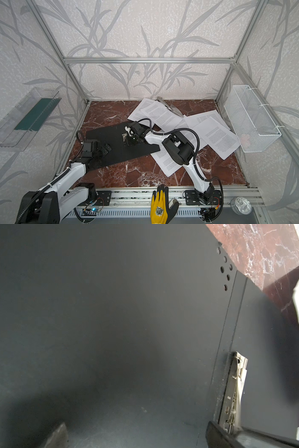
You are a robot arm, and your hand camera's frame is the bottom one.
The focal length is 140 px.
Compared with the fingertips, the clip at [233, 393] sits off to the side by 12.7 centimetres right.
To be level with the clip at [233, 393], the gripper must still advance 7.6 centimetres.
